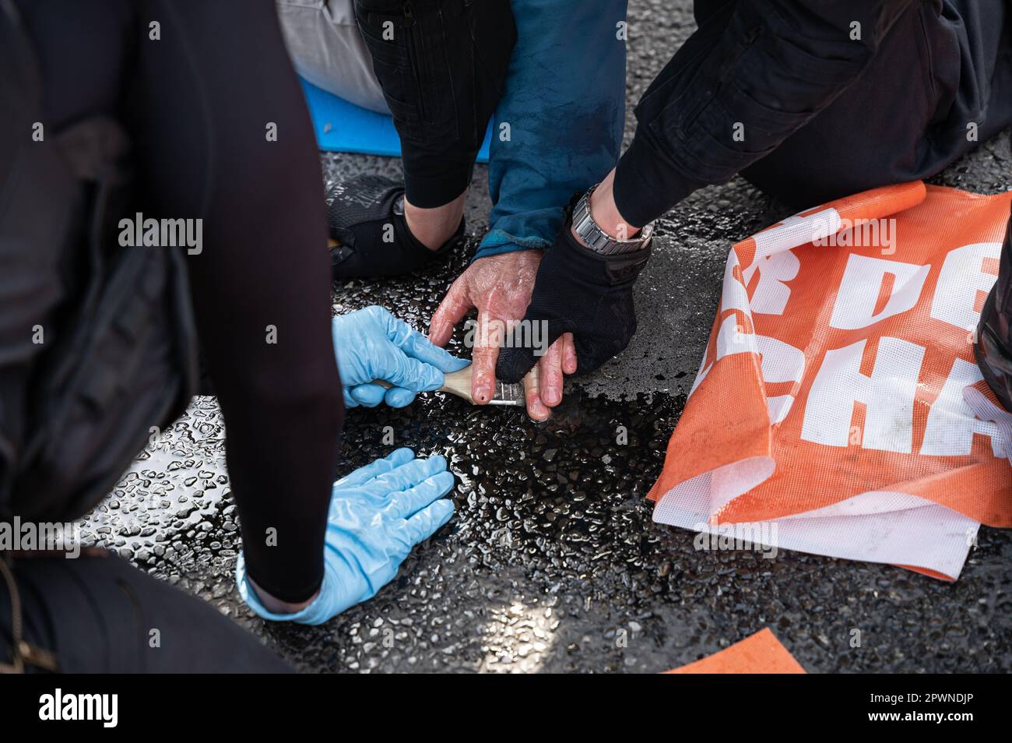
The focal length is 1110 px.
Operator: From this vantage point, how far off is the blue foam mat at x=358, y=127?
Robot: 121.9 cm
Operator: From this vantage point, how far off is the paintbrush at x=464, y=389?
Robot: 98.3 cm
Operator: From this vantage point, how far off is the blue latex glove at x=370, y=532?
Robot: 86.4 cm
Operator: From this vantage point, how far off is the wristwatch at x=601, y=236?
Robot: 93.9 cm
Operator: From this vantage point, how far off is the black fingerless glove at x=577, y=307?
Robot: 96.0 cm
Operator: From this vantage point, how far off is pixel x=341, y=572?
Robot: 84.1 cm
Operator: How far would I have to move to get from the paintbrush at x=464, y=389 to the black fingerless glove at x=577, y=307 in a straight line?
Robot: 12.4 cm
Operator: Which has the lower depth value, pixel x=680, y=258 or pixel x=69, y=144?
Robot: pixel x=69, y=144
